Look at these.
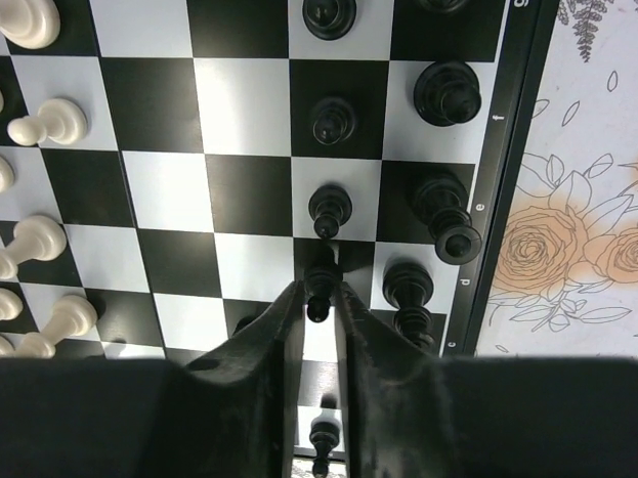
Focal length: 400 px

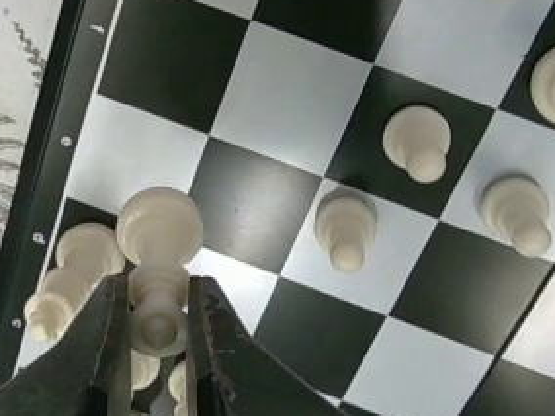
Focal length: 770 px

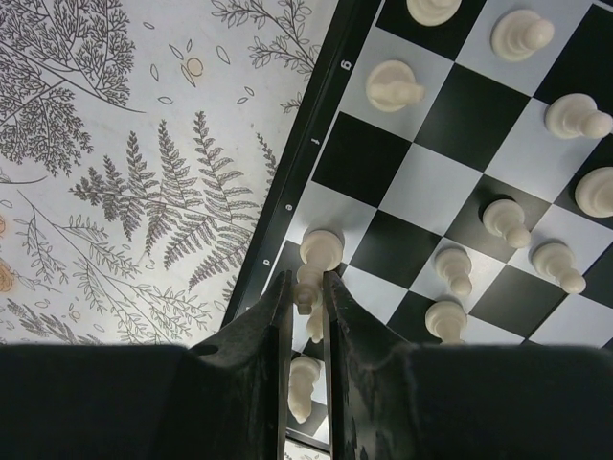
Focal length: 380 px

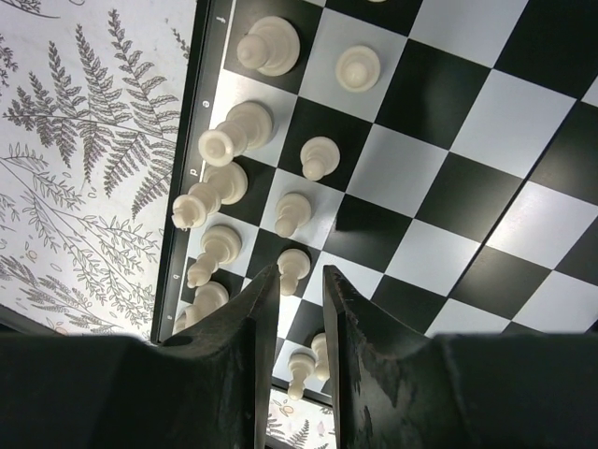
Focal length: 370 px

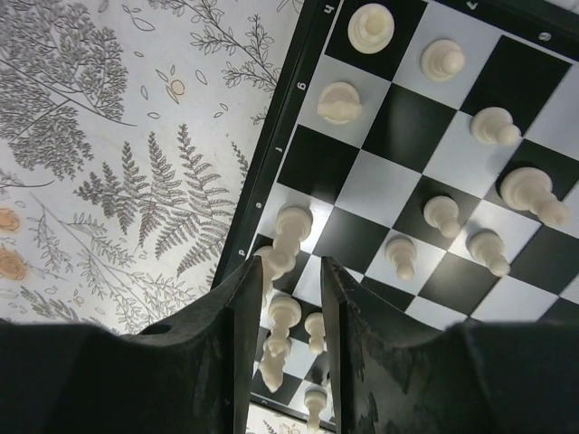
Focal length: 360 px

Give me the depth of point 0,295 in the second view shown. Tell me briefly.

Roughly 22.5 cm.

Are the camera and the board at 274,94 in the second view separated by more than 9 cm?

yep

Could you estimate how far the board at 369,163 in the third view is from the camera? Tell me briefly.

Roughly 15.5 cm from the viewpoint.

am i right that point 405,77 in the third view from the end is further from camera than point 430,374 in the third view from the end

yep

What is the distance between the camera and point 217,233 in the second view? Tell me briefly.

I'd estimate 21.1 cm.

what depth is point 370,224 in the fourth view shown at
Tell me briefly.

16.3 cm, roughly.

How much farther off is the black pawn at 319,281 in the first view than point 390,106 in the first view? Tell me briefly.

2.1 cm.

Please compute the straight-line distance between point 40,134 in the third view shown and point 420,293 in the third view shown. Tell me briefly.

I get 20.5 cm.

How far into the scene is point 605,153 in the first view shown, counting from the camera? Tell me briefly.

The depth is 14.5 cm.

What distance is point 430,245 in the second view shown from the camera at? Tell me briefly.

The depth is 20.9 cm.

